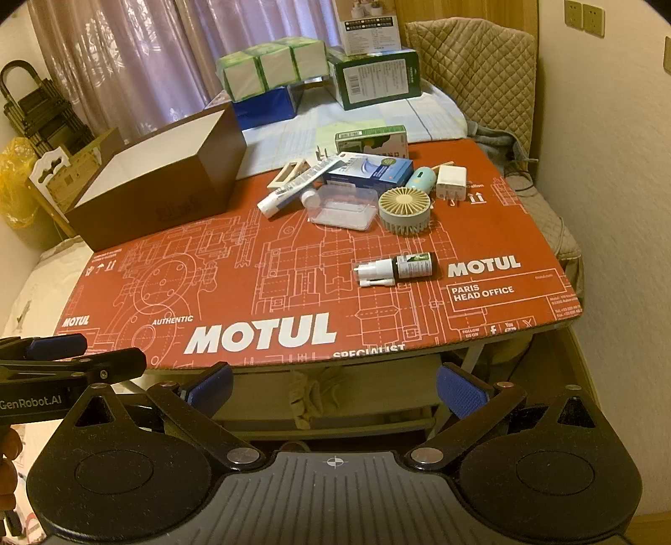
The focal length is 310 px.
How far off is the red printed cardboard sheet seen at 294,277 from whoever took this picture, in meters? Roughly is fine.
0.37 m, roughly.
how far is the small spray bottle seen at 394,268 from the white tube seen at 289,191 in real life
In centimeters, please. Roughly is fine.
Best guess: 20 cm.
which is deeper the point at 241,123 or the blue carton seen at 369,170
the point at 241,123
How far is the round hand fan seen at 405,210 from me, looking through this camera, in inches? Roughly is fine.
Around 14 in.
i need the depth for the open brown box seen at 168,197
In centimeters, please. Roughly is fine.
About 45 cm from the camera.
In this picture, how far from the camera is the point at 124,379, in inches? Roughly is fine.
6 in, roughly.
